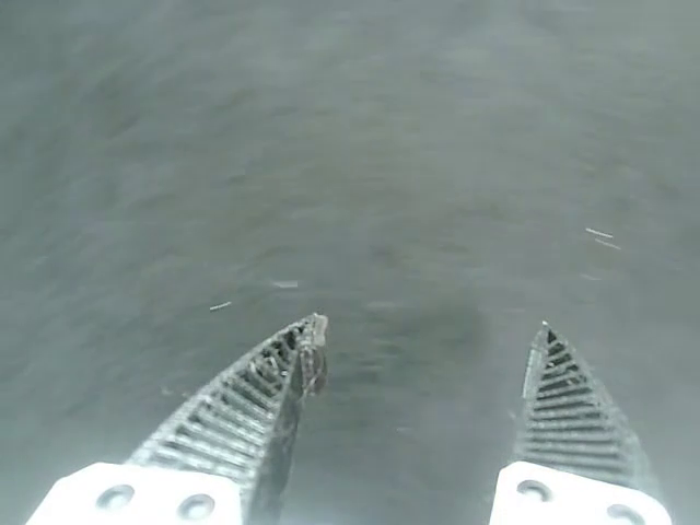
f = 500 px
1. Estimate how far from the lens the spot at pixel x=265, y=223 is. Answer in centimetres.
Approximately 16.8 centimetres.
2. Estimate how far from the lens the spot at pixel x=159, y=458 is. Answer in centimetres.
Approximately 8.5 centimetres.
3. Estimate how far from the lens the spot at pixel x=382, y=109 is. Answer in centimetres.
Approximately 17.4 centimetres.
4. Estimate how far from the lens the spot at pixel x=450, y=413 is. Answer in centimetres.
Approximately 15.5 centimetres.
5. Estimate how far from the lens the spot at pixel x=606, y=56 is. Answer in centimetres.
Approximately 17.4 centimetres.
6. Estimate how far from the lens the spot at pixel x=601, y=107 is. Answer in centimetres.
Approximately 17.1 centimetres.
